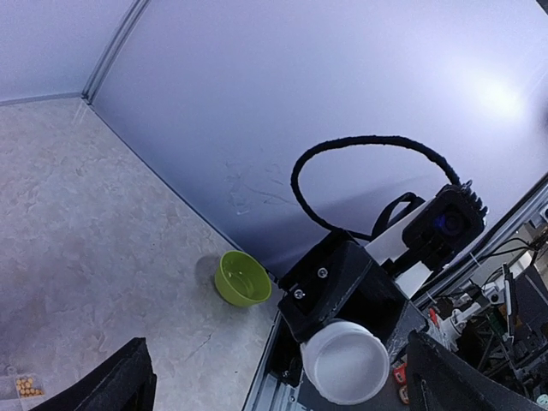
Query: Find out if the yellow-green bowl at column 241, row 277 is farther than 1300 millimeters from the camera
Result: No.
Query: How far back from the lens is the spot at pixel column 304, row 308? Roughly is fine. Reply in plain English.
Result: About 175 millimeters.
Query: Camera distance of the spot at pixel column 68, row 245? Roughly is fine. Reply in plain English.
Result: Roughly 369 millimeters.
